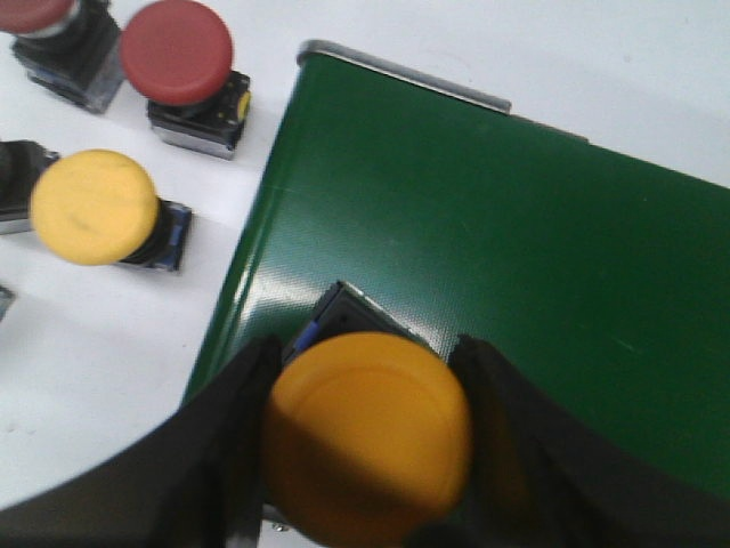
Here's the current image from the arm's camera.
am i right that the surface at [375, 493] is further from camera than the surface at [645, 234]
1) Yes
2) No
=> 2)
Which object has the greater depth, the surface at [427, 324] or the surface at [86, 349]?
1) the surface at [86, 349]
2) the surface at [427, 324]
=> 1)
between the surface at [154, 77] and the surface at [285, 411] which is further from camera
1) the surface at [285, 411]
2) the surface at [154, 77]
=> 2)
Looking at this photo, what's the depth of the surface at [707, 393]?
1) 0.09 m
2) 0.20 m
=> 2)
